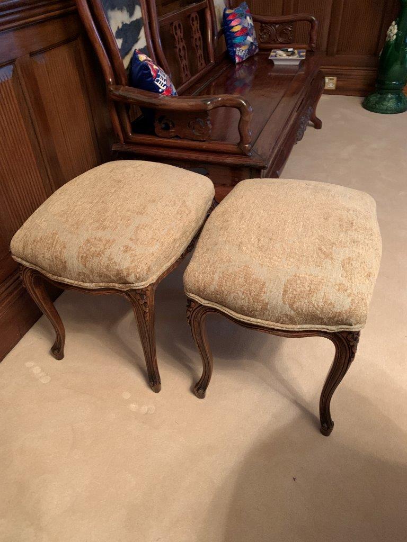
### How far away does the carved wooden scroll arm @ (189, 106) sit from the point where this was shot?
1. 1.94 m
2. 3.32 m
1

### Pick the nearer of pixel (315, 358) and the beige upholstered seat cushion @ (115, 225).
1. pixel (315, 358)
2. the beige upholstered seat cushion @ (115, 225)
2

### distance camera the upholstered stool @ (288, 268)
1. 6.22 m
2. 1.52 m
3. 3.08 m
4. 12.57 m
2

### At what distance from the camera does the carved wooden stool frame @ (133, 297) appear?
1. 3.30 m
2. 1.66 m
2

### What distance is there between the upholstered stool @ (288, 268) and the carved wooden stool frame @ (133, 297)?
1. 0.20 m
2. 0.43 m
2

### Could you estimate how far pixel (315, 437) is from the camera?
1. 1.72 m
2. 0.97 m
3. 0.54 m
1

